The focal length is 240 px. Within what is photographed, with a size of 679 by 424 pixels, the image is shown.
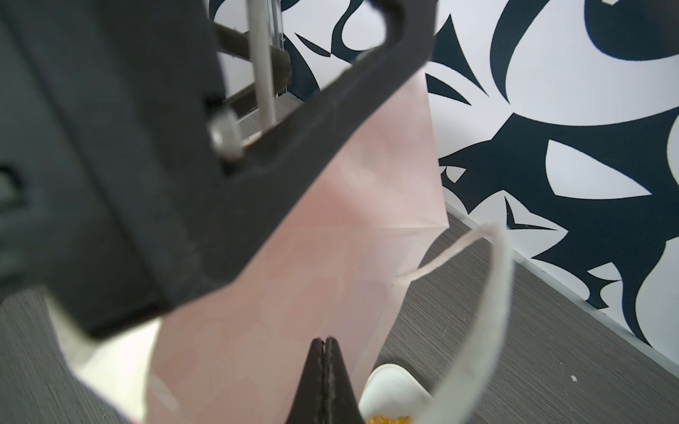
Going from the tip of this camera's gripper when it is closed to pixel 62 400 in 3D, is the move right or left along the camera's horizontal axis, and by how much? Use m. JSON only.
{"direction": "left", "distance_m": 0.324}

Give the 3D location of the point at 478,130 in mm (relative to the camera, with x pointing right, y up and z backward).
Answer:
(243, 123, -374)

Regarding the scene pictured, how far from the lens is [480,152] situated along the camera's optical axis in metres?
0.390

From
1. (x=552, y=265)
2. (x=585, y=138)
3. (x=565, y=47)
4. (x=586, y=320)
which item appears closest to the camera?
(x=565, y=47)

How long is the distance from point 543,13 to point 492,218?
0.290 metres

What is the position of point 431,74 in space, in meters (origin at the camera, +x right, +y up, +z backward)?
(0.168, 0.206, -0.372)

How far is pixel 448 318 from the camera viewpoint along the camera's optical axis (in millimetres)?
362

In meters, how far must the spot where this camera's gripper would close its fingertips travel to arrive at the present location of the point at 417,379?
0.307

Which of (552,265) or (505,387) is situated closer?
(505,387)

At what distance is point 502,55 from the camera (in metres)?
0.303

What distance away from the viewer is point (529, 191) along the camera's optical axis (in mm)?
373

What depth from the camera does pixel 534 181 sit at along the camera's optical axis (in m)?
0.361

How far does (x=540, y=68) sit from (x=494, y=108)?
0.202ft

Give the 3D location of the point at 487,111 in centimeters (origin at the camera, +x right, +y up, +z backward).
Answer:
(24.1, 14.3, -35.1)

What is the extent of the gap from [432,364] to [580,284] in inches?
11.80

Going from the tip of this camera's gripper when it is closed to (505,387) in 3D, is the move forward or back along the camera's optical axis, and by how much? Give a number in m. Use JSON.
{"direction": "forward", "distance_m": 0.230}

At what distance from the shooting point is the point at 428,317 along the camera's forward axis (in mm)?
362

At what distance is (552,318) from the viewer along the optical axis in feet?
1.220

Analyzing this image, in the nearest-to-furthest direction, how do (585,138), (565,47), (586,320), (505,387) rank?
(565,47) < (585,138) < (505,387) < (586,320)

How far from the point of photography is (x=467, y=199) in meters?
0.454

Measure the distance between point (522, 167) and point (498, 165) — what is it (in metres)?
0.031

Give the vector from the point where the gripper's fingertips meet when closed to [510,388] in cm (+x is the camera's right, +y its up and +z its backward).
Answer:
(25.6, -17.3, -23.0)

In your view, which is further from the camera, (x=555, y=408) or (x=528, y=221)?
(x=528, y=221)

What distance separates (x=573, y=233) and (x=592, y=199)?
6.1cm

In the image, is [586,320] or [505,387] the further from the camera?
[586,320]

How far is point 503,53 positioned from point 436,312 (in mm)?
345

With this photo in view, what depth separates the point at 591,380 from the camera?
1.096ft
